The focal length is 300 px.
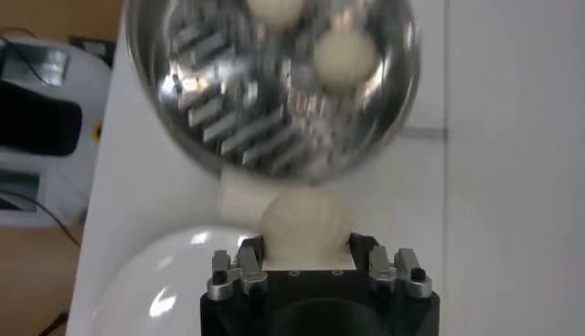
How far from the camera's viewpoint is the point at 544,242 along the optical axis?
1.848ft

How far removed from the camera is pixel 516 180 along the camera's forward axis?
1.869 ft

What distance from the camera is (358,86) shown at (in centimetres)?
36.8

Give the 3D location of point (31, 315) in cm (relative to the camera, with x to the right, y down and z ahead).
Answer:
(-88.6, 47.7, 100.4)

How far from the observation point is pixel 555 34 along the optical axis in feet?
2.04

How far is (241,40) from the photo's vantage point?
1.198 feet

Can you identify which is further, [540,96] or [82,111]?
[82,111]

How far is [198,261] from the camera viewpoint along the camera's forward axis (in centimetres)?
44.5

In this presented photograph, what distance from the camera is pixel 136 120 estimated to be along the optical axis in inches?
18.32

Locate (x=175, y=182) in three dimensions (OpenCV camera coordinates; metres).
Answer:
(-0.185, 0.013, 0.465)

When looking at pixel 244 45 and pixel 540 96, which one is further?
pixel 540 96

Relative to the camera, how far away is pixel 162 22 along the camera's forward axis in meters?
0.34

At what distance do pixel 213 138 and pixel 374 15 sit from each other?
0.797 feet

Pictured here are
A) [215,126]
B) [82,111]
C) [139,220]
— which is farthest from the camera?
[82,111]

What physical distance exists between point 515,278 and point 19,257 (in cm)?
142.6

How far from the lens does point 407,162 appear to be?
550mm

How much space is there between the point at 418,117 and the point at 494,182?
0.621ft

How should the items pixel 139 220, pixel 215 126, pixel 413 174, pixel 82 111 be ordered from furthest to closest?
pixel 82 111 → pixel 413 174 → pixel 139 220 → pixel 215 126

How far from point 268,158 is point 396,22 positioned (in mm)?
214

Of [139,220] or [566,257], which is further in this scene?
[566,257]

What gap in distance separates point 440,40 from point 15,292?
145.6 cm

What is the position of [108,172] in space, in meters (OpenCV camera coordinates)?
(-0.280, -0.002, 0.448)

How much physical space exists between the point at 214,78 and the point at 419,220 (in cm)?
41.7
